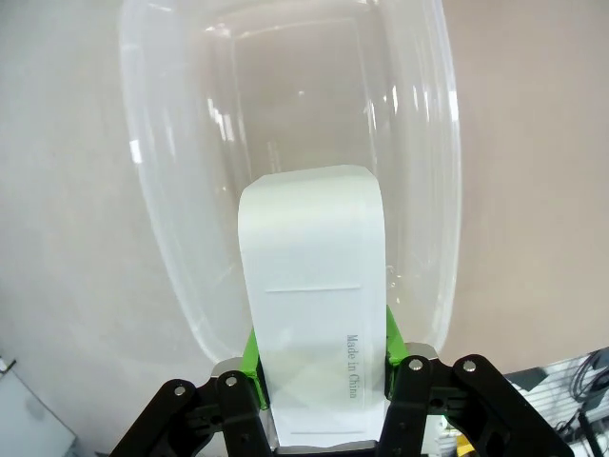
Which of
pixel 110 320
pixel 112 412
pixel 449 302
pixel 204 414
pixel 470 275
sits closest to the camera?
pixel 204 414

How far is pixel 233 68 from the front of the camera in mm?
278

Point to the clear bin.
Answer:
(423, 190)

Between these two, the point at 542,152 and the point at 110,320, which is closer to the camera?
the point at 542,152

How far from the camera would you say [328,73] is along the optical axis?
271mm

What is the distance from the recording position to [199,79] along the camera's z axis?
0.910ft

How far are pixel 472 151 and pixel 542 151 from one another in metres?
0.078

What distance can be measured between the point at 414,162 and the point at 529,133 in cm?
11.9

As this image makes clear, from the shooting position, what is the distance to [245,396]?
0.326ft

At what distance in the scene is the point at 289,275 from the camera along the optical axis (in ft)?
0.362

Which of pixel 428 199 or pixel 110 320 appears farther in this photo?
pixel 110 320

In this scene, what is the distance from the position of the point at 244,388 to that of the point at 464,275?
0.297 meters

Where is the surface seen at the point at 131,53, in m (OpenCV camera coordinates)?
(-0.117, -0.121, 0.192)

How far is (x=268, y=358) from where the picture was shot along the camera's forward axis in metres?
0.121

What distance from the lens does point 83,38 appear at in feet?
0.912

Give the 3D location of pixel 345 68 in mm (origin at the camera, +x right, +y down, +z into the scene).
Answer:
(36, -139, 268)

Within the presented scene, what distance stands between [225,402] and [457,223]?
281 millimetres

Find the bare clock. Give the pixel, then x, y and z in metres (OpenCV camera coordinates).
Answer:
(309, 258), at (0.002, 0.008, 0.108)

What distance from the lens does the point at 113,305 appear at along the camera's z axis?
429 mm
